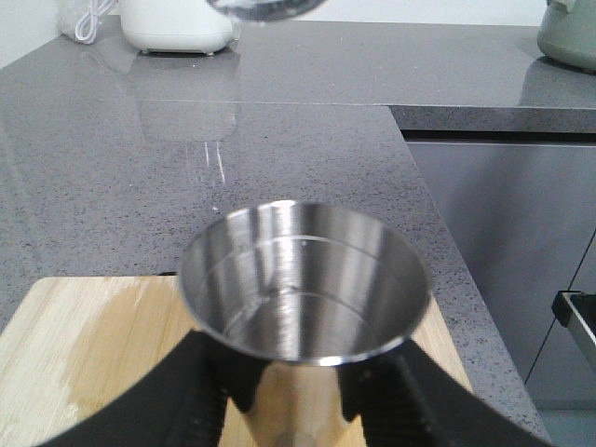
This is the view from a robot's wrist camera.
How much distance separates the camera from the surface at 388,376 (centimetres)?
8.8 centimetres
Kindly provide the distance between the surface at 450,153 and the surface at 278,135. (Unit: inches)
12.5 inches
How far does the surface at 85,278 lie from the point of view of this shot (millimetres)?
327 millimetres
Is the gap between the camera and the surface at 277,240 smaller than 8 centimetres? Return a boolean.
false
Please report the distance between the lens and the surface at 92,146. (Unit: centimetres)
54.4 centimetres
